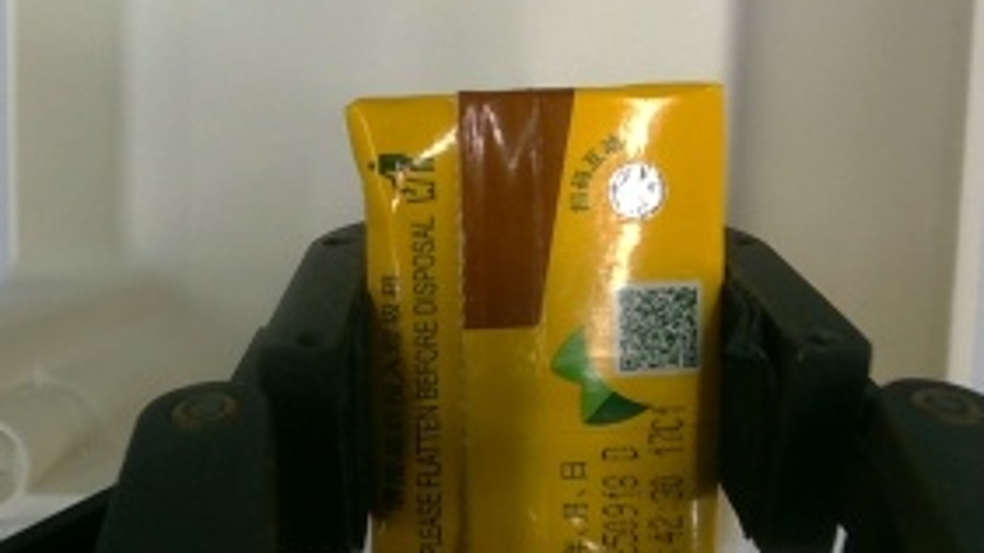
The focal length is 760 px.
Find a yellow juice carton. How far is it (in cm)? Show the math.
Pixel: (544, 190)
Edges: (378, 382), (717, 366)
Size in pixels = √((717 - 378)² + (382 - 366)²) = 339 px
True size ≈ 3.7 cm
Distance from the camera = focal length × true size / size in pixels = 760 × 3.7 / 339 = 8.3 cm
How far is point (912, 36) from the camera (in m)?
0.203
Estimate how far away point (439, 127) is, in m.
0.079
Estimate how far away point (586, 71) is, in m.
0.212
